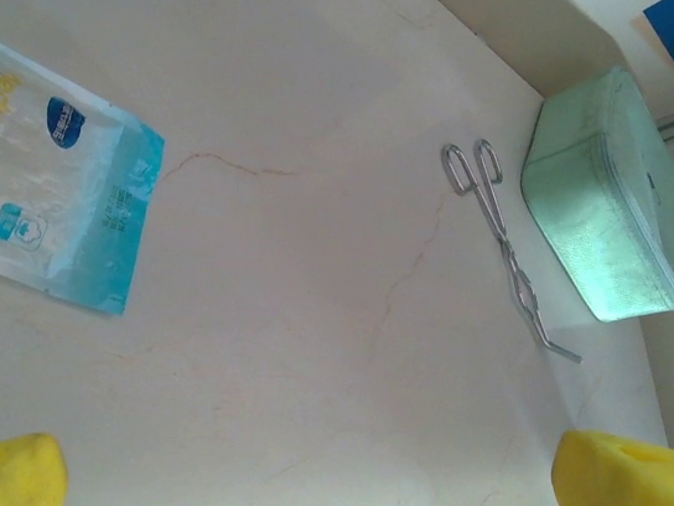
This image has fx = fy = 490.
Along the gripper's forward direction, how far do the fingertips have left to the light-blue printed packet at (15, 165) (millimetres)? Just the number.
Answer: 115
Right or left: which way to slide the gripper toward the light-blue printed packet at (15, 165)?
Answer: left
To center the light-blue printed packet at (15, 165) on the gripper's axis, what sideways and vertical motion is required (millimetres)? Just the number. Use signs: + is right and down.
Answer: [-111, -30]
